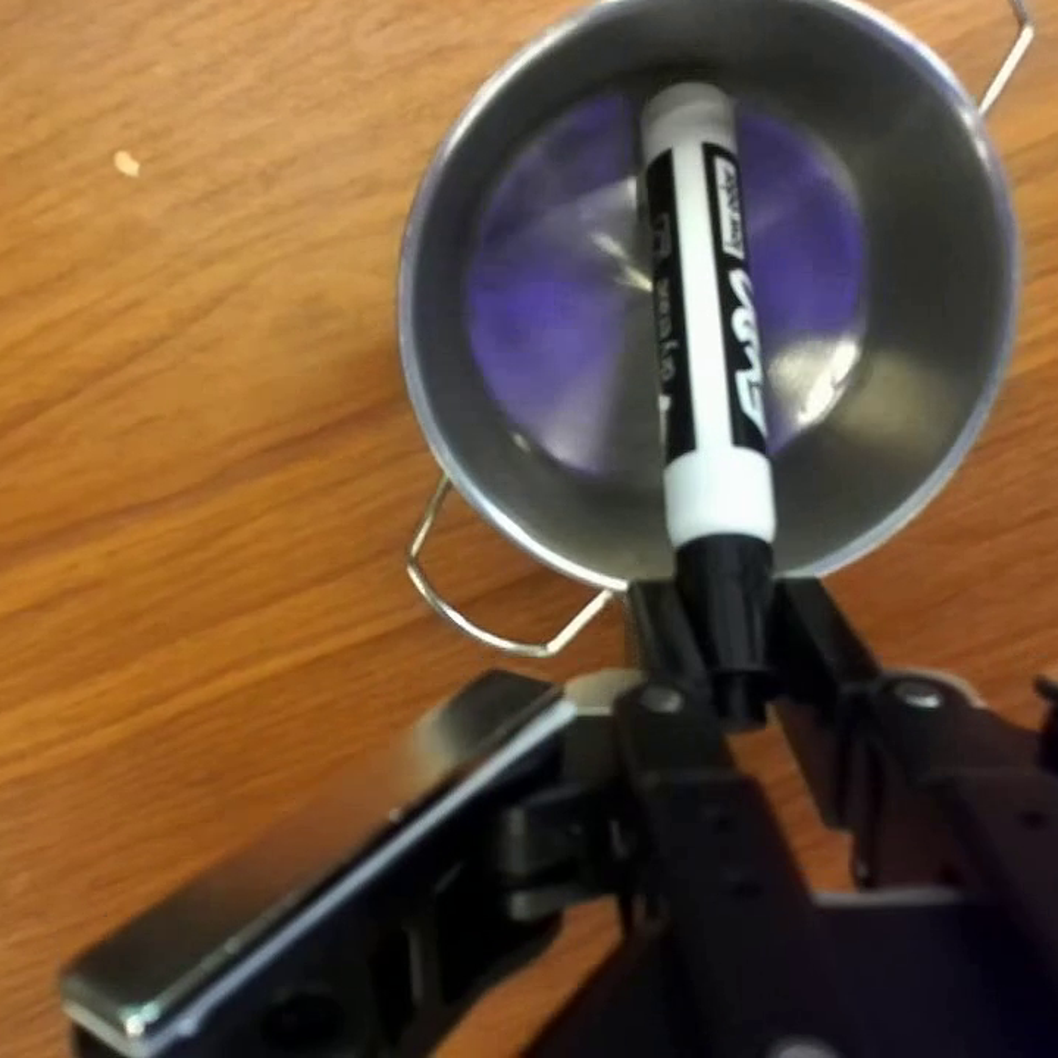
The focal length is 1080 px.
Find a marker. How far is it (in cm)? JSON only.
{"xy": [720, 494], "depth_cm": 17.2}
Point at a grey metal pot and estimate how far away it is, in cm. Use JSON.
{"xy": [877, 193], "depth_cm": 19.7}
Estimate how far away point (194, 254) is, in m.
0.24
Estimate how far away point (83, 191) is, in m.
0.24
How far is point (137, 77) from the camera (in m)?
0.23
